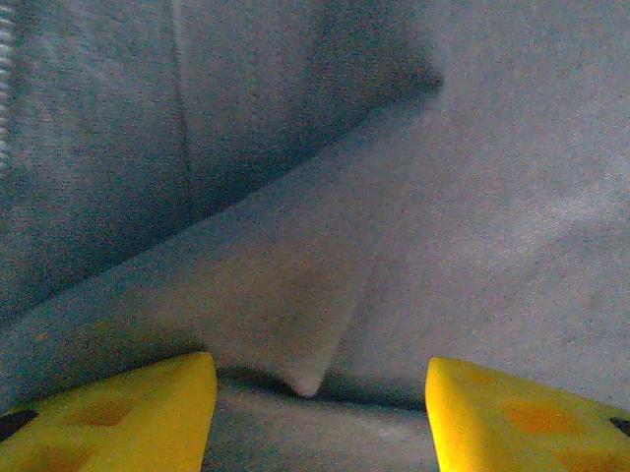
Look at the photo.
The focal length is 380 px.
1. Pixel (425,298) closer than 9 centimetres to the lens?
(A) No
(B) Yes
(A) No
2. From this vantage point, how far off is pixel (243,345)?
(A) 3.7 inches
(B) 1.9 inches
(A) 3.7 inches
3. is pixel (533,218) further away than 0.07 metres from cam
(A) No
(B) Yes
(B) Yes
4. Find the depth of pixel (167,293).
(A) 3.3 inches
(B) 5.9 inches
(A) 3.3 inches
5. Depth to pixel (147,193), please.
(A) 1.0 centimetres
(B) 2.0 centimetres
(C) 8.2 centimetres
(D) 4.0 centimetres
(C) 8.2 centimetres
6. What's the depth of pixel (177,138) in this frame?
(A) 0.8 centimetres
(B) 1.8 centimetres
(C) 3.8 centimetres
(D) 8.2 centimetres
(D) 8.2 centimetres
